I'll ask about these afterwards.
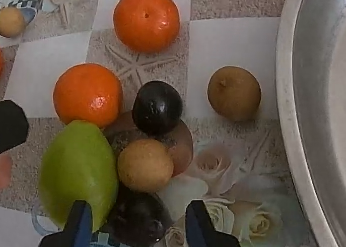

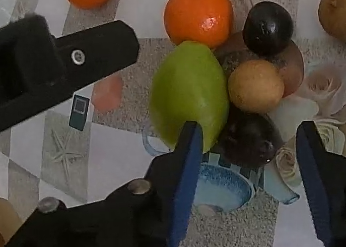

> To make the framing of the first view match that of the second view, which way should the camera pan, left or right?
Left
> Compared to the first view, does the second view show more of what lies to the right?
No
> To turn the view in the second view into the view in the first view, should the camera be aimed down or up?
Up
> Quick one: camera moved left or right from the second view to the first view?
Right
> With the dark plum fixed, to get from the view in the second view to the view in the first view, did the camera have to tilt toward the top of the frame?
Yes
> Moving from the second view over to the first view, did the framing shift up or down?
Up
